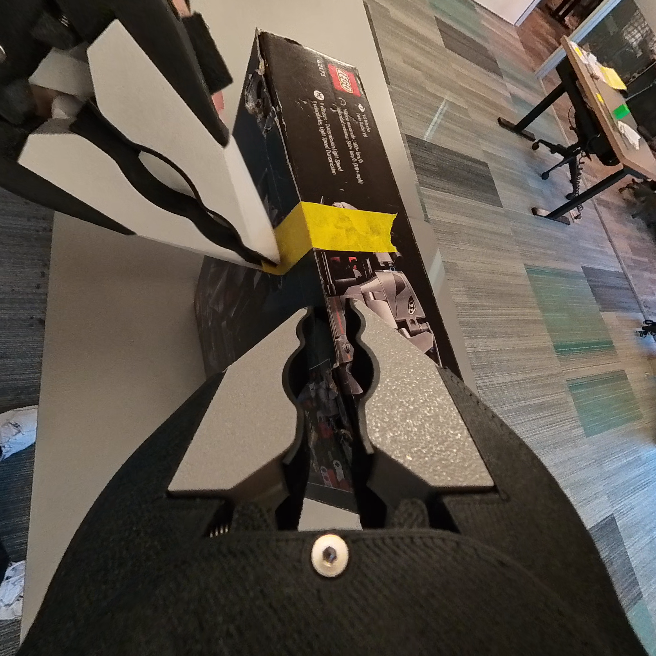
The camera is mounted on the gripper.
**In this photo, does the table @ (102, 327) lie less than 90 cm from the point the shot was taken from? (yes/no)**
yes

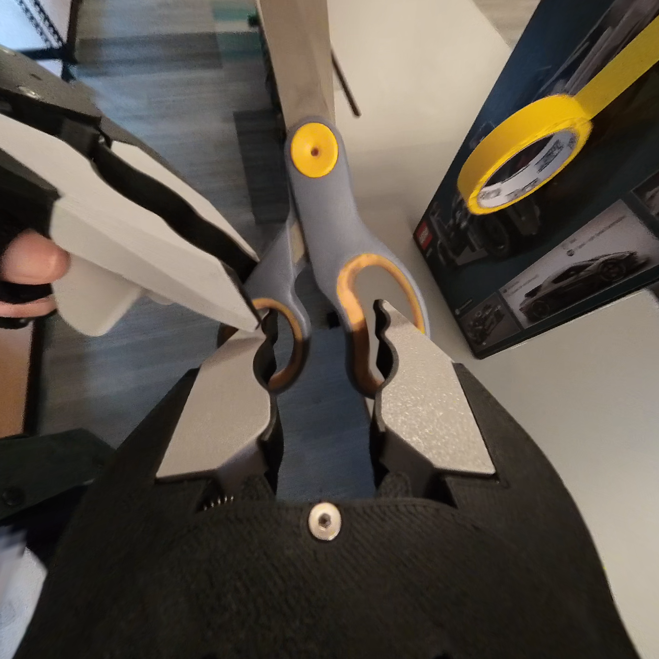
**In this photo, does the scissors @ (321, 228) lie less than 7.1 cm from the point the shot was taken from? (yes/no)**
no

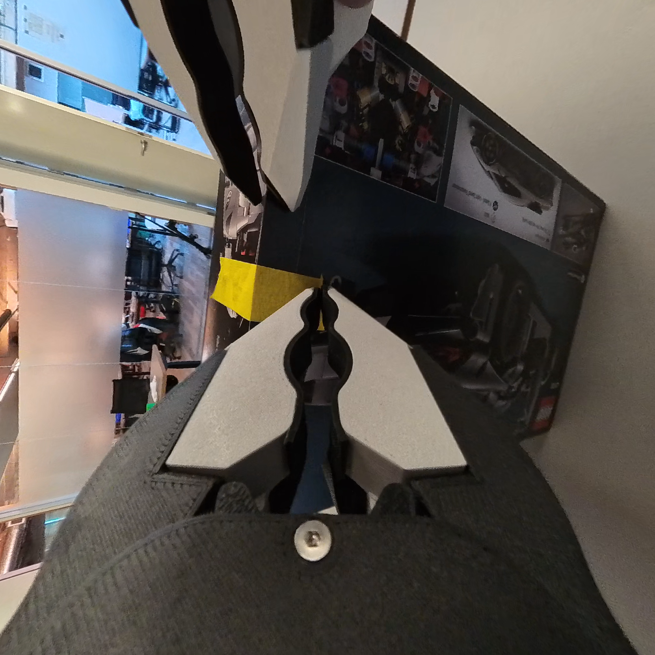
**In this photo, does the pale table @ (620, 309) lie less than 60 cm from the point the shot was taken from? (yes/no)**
yes

